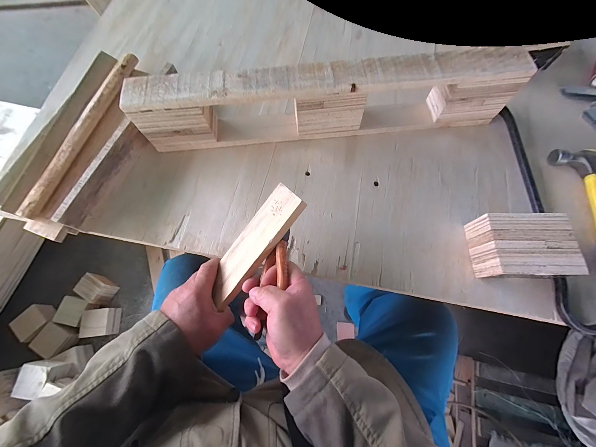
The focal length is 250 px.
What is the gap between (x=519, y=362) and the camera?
34.31 inches

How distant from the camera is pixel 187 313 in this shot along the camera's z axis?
0.327 m

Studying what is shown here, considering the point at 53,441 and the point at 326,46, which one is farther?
the point at 326,46

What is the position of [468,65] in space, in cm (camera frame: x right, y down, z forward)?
(27.6, -25.6, 41.1)

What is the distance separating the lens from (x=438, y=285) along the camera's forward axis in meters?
0.409

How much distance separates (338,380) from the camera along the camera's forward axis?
25.8 cm

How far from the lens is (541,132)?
501 millimetres

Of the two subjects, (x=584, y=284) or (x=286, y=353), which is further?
(x=584, y=284)

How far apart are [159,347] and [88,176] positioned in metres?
0.326

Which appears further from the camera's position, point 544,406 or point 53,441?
point 544,406

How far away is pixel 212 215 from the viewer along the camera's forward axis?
1.502ft

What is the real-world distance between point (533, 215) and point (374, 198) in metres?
0.232

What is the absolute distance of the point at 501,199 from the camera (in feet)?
1.482

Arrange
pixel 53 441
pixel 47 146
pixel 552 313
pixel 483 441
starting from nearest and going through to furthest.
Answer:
1. pixel 53 441
2. pixel 552 313
3. pixel 47 146
4. pixel 483 441

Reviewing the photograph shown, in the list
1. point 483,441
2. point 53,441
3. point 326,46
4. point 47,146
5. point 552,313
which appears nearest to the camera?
point 53,441

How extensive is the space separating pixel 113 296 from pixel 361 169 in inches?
42.81

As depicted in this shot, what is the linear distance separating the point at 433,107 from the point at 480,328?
2.967 feet

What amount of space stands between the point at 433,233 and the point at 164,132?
0.511 metres

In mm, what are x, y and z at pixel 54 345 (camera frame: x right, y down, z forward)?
(-868, 438, 907)

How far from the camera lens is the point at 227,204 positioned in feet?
1.524

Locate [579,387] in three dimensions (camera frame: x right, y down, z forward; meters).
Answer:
(0.761, 0.444, 0.687)

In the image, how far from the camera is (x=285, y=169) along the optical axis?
488 mm

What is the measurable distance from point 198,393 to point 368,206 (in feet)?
1.279
